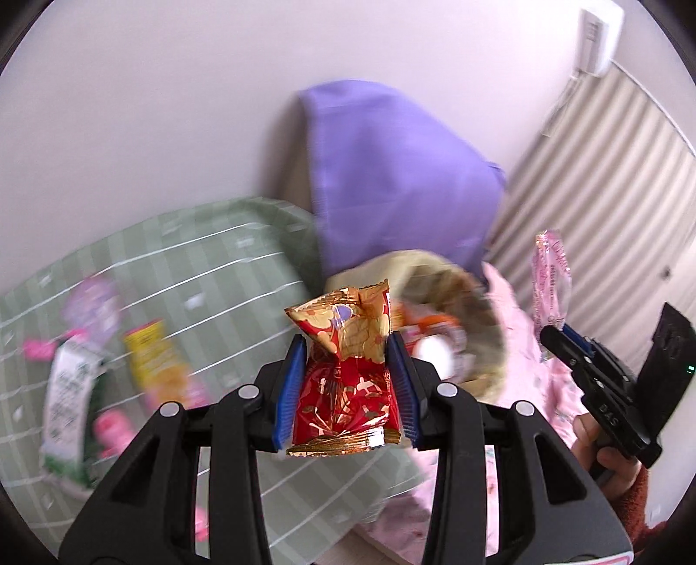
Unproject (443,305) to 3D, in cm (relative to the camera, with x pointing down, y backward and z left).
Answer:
(4.1, -39.2, -15.2)

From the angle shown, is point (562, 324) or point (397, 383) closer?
point (397, 383)

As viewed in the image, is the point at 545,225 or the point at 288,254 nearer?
the point at 288,254

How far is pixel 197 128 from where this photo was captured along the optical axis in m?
0.23

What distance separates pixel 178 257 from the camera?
268 millimetres

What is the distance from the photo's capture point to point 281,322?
1.052 ft

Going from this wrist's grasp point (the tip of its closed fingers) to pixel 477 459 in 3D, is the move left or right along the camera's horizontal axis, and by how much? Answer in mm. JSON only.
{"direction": "right", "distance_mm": 32}

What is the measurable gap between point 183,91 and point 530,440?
33.8 centimetres

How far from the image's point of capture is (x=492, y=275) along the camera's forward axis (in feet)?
4.34

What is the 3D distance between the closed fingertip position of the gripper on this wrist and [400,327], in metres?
0.24

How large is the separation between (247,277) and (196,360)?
0.385 ft

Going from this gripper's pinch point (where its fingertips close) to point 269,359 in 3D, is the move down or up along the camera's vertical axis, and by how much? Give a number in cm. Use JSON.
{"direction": "down", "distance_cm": 6.1}

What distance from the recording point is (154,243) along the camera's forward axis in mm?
253

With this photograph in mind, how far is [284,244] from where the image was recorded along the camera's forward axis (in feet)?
1.28

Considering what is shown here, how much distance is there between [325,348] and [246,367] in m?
0.21

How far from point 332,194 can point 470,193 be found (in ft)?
1.34

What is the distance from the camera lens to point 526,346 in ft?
3.92

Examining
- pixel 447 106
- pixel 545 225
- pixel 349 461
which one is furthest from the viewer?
pixel 545 225

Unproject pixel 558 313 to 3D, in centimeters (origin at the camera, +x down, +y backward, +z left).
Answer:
(2.8, -16.9, -17.7)

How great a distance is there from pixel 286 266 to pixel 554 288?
12.81 inches

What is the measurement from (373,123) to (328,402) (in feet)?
1.11

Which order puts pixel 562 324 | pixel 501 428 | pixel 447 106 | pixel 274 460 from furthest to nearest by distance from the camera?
pixel 447 106, pixel 274 460, pixel 562 324, pixel 501 428

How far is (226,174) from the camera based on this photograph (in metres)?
0.30

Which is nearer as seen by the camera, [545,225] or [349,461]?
[349,461]

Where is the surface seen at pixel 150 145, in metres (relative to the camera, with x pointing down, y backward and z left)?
(-0.139, -0.198, 0.203)

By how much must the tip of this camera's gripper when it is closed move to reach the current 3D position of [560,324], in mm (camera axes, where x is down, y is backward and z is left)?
(3, -38, -180)

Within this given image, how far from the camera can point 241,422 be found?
0.06 metres
